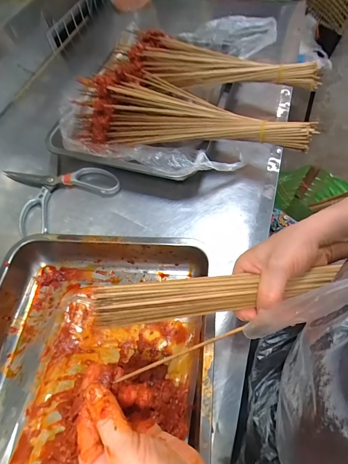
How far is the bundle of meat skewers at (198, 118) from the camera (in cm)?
49.9
